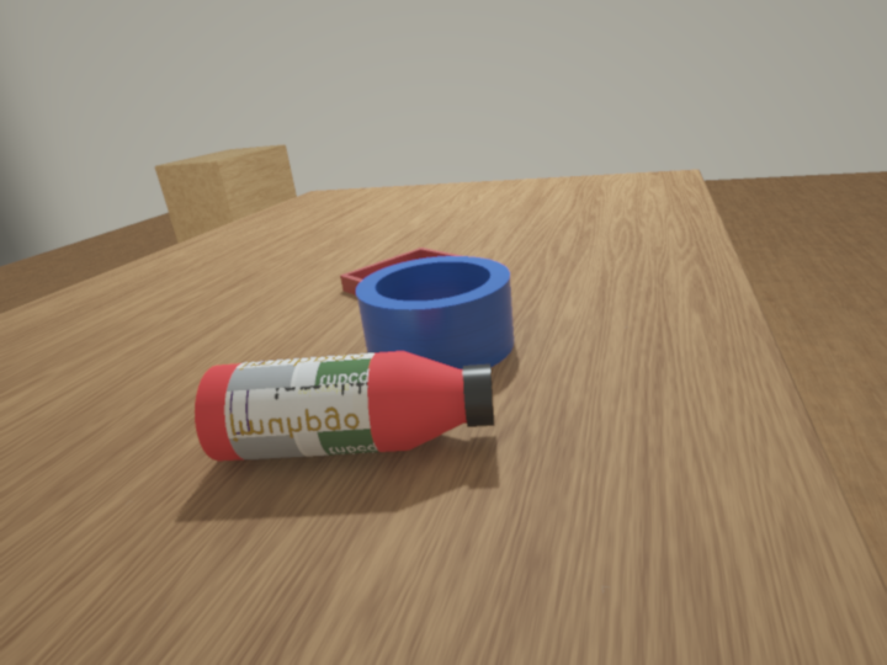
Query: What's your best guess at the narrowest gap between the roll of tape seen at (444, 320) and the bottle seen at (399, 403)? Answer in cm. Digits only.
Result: 3.6
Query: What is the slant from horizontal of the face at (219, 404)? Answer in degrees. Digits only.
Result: 50
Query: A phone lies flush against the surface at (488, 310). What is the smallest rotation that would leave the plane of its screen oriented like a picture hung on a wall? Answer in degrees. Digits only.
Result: 0
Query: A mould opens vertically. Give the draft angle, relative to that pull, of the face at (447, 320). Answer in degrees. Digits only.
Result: 0
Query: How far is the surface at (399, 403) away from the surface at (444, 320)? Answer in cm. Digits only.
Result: 8.3
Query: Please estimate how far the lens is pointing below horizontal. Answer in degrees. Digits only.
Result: 24
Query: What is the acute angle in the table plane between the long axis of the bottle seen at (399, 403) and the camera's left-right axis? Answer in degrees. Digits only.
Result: 3
